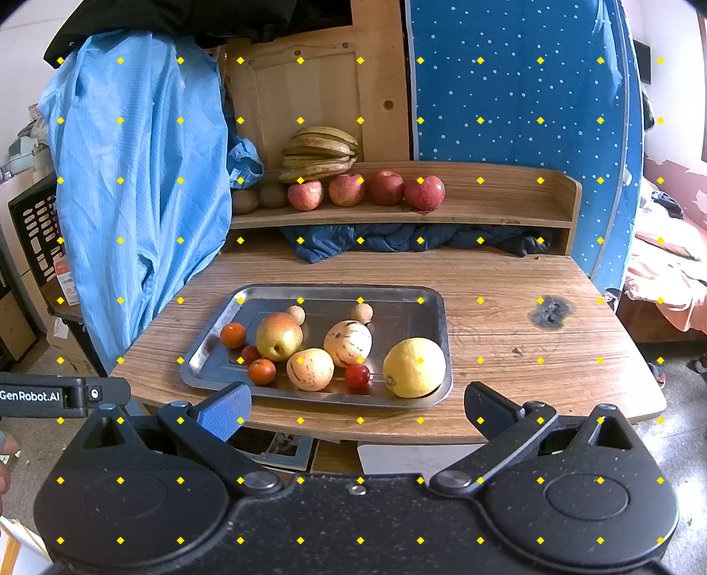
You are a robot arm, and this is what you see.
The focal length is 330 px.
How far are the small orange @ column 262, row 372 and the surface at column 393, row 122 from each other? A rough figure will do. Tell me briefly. Straight line: 0.49 metres.
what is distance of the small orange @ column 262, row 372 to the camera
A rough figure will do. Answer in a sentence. The small orange @ column 262, row 372 sits about 0.33 metres away.
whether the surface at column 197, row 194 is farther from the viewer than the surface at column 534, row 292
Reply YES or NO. YES
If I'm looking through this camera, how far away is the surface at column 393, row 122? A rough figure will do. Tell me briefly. 0.55 metres, roughly.
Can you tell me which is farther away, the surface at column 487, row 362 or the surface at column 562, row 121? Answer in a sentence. The surface at column 562, row 121 is further.
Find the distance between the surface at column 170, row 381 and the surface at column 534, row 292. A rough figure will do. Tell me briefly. Approximately 0.51 metres.
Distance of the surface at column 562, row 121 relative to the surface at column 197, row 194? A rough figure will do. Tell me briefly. Best guess: 0.70 metres.
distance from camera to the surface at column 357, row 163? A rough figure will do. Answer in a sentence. I'd say 0.59 metres.
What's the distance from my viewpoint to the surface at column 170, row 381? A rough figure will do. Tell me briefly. Looks like 0.35 metres.
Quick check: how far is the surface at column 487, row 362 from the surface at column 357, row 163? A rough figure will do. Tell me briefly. Roughly 0.44 metres in a straight line.
